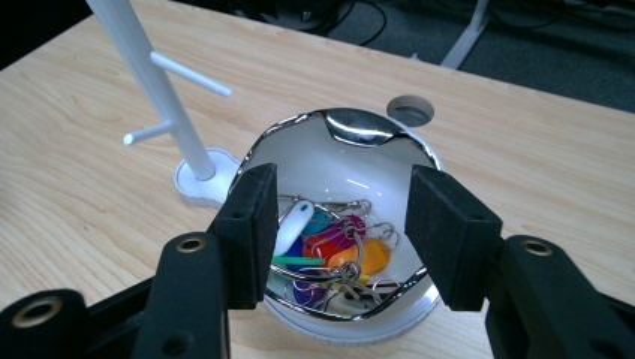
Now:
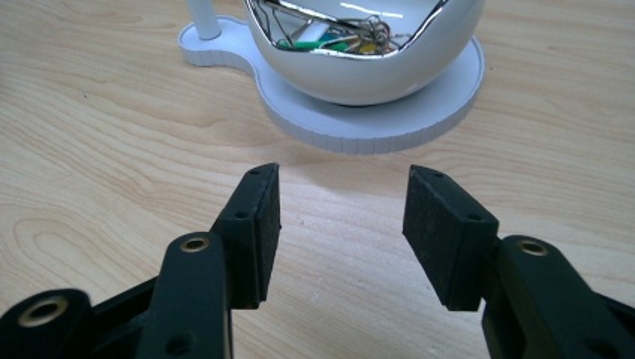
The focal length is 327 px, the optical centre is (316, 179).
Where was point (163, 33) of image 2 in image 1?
[163, 154]
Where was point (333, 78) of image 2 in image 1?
[303, 318]
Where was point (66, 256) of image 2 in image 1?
out of view
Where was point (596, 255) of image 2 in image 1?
out of view
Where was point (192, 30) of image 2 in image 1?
[187, 167]
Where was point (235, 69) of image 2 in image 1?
hidden
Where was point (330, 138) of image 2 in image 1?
[304, 331]
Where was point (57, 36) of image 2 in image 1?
[65, 143]
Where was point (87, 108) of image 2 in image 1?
[86, 244]
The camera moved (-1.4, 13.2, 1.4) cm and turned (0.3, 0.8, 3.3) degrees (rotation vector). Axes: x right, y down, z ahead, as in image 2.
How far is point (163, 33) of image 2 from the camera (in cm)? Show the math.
Match in image 1: (163, 154)
Lens distortion: small
With the camera's turn undone = (163, 154) rotated by (-0.3, -0.8, -3.3) degrees = (156, 165)
Disparity in y = 165 - 33 = 132 px
Pixels from centre = 165 - 179 = -14 px
Depth = (focal length × move down - pixels from centre × move ahead) / disparity = (327 × 13.2 - (-14) × 1.4) / 132 = (4316.4 - (-19.6)) / 132 = 4336 / 132 = 32.8 cm
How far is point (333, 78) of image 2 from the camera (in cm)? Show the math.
Match in image 1: (303, 318)
Lens distortion: small
With the camera's turn undone = (303, 318) rotated by (-0.3, -0.8, -3.3) degrees = (306, 321)
Disparity in y = 321 - 78 = 243 px
Pixels from centre = 321 - 179 = 142 px
Depth = (focal length × move down - pixels from centre × move ahead) / disparity = (327 × 13.2 - 142 × 1.4) / 243 = (4316.4 - 198.8) / 243 = 4117.6 / 243 = 16.9 cm
